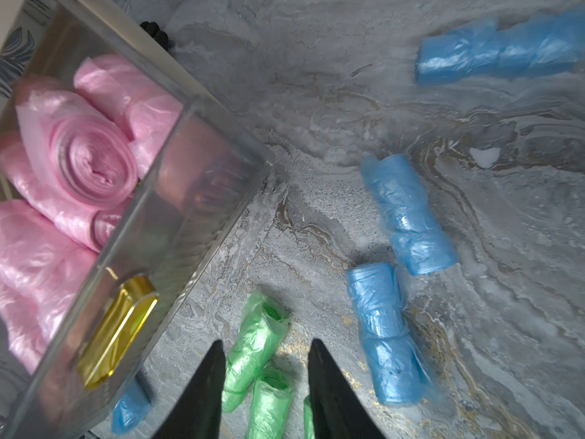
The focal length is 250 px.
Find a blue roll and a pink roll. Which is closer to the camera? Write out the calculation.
Blue roll: at (422, 247), depth ~ 20.1 cm
Pink roll: at (80, 156), depth ~ 10.5 cm
Depths: 10.5 < 20.1
Closer to the camera: pink roll
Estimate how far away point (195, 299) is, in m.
0.32
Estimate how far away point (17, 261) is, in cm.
13.0
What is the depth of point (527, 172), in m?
0.20
